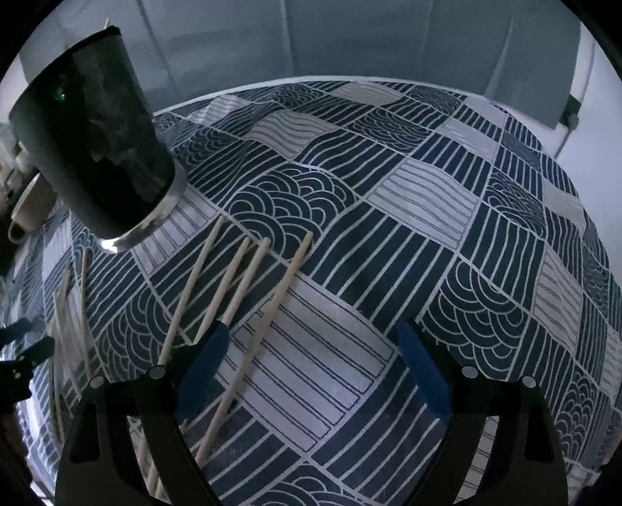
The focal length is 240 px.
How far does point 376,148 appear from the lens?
0.644 feet

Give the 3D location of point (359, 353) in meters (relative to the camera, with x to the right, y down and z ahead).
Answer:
(0.026, 0.048, 0.113)

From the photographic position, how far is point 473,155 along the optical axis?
7.60 inches

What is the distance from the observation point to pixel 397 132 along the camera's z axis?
0.211 m

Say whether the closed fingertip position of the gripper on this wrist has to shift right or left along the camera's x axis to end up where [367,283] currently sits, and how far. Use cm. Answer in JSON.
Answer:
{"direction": "right", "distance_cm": 3.2}

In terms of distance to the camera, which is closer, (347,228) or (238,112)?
(347,228)

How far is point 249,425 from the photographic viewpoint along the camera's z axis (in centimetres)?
9.7

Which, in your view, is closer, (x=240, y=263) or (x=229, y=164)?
(x=240, y=263)

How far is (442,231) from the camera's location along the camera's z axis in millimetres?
147

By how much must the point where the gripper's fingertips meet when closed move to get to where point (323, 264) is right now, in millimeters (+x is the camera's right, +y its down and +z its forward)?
(7, -34, 11)

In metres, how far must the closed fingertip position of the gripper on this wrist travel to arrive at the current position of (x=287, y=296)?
0.021

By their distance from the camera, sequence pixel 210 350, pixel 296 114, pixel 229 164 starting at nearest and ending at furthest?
pixel 210 350, pixel 229 164, pixel 296 114

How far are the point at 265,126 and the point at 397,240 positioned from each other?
18.4 cm

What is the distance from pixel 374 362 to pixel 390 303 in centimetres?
3.4

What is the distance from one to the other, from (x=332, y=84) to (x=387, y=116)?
12.0cm

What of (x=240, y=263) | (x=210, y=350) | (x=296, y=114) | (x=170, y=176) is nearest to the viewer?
(x=210, y=350)

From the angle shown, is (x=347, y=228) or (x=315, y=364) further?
(x=347, y=228)

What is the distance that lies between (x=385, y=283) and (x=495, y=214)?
0.410ft

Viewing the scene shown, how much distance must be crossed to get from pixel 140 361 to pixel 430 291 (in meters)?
0.184

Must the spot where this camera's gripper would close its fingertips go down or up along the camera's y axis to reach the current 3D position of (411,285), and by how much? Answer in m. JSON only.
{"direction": "up", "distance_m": 0.021}

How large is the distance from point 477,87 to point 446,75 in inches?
2.72

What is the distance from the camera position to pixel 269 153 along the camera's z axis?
0.652ft

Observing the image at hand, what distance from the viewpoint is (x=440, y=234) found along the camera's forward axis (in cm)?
14.6

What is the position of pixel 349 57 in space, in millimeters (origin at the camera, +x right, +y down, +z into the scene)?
(60, -300, 259)

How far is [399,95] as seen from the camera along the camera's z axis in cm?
26.2

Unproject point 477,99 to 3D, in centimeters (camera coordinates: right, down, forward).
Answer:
(29.5, -28.1, 27.0)

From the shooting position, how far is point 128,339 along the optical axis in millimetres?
122
